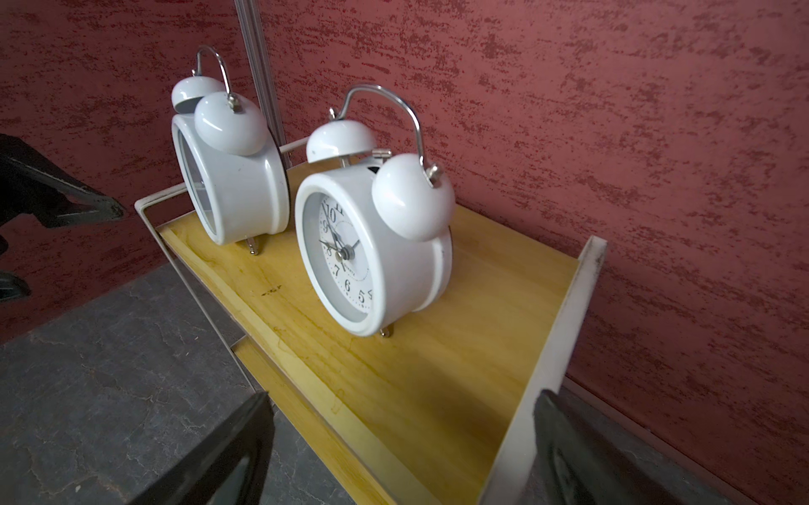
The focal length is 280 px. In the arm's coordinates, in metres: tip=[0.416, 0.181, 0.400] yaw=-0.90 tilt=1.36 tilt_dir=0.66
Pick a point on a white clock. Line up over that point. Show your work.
White clock: pixel (377, 274)
Going straight down, the gripper lands at: (395, 462)
Offset right in the picture ≈ -0.010 m
Offset up in the picture ≈ 0.042 m
Picture right, in the arm's axes = (cos(yaw), sin(yaw)) = (cos(-0.90), sin(-0.90)) = (0.622, -0.783)
Picture up, in the arm's axes = (-sin(yaw), cos(yaw)) = (0.783, 0.622)
Move = offset right * picture right + offset up * picture up = -0.010 * (0.622, -0.783) + 0.042 * (0.783, 0.622) = (0.027, 0.034) m
Target = tip + move = (0.416, 0.181) + (0.027, 0.034) = (0.443, 0.215) m
Length of the move = sqrt(0.027^2 + 0.034^2) = 0.043 m
Already lined up (within 0.02 m)? 0.043 >= 0.02, so no
